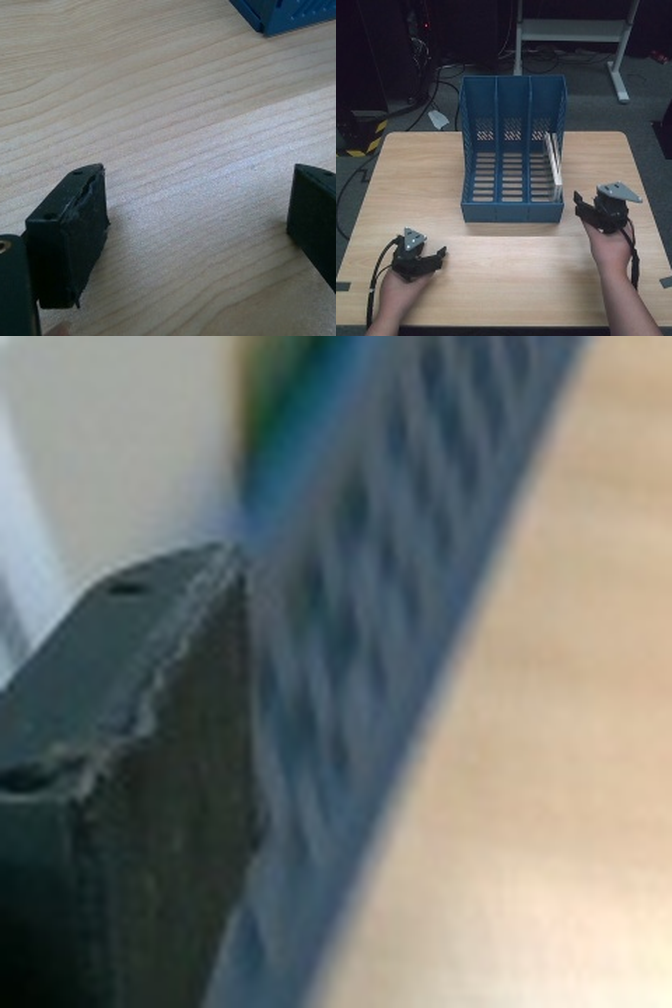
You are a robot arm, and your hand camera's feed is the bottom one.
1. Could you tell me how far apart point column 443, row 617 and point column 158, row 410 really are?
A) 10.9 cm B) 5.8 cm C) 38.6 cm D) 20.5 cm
A
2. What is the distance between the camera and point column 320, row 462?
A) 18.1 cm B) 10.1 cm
A
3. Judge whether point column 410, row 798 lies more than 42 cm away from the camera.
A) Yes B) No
B
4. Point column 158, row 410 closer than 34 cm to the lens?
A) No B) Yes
B
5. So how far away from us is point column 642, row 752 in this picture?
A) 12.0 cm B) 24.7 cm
B
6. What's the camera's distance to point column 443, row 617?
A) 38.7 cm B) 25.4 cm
B
